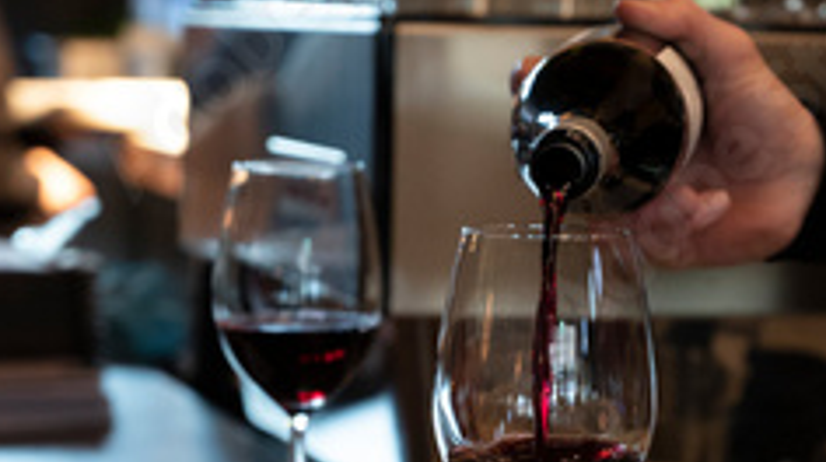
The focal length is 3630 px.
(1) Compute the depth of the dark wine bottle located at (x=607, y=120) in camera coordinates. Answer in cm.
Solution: Estimated at 136.8 cm.
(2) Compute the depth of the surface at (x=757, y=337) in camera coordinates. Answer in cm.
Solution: Estimated at 177.8 cm.
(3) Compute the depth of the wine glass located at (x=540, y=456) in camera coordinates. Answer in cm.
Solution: Estimated at 108.3 cm.
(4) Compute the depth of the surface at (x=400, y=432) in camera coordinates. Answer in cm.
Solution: Estimated at 173.7 cm.
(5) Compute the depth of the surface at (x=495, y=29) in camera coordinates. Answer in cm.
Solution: Estimated at 168.0 cm.
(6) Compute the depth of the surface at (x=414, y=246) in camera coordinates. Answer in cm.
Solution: Estimated at 166.3 cm.
